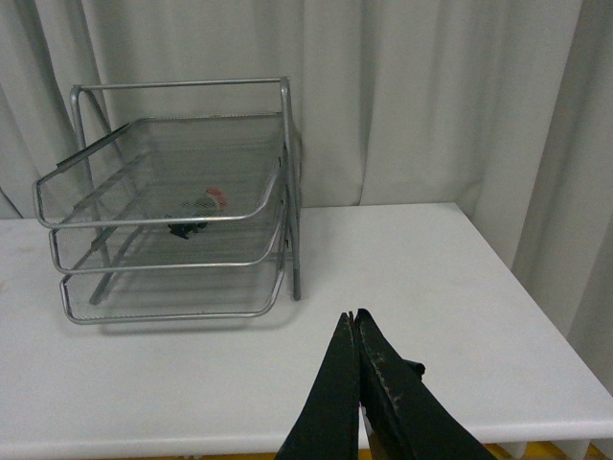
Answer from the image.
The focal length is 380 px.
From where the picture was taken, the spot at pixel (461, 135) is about 27 inches away.
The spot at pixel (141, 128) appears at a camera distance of 26 inches.
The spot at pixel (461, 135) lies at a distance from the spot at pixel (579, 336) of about 21 inches.
